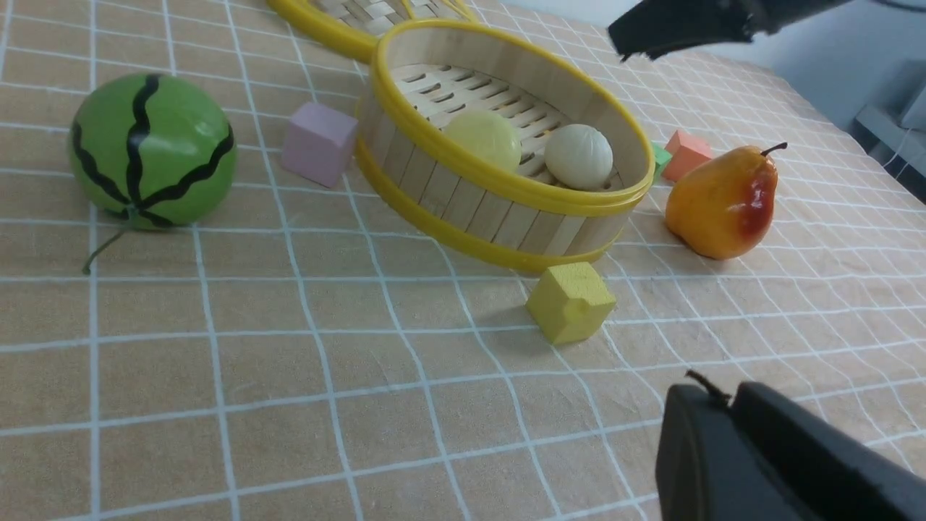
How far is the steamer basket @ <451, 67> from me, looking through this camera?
About 55.4 centimetres.
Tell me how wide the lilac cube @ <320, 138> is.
Approximately 4.2 centimetres.
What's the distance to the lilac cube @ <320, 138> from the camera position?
Roughly 40.2 centimetres.
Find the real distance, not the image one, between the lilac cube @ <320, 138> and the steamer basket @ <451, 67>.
Just about 19.2 centimetres.
